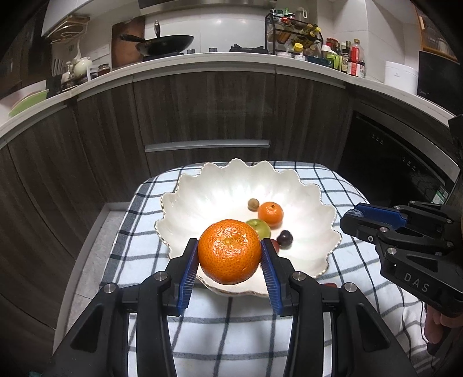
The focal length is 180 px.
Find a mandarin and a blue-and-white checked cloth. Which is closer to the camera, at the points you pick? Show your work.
Mandarin: at (229, 246), depth ≈ 10.1 cm
Blue-and-white checked cloth: at (224, 337), depth ≈ 17.0 cm
Comparison: 10.1 < 17.0
Answer: mandarin
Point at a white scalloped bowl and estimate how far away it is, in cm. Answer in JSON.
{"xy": [217, 194], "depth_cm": 35.5}
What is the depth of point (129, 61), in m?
0.81
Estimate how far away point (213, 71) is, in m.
0.56
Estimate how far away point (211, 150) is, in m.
0.78
